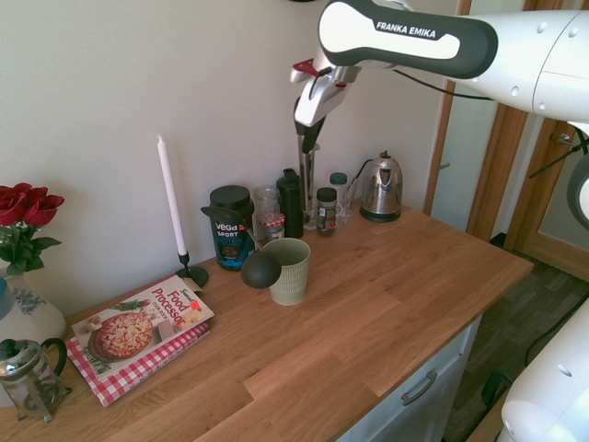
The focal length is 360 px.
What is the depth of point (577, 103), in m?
0.377
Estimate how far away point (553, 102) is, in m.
0.393
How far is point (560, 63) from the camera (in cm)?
37.3
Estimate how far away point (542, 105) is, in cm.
40.5
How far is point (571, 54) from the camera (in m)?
0.366
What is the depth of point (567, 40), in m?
0.369
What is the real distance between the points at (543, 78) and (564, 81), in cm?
2.0
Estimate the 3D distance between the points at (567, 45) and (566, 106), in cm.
6.0
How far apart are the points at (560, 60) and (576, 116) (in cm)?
6.3
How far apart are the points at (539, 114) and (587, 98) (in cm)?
5.7
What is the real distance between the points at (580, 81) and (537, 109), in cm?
5.3
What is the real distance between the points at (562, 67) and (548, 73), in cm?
1.3
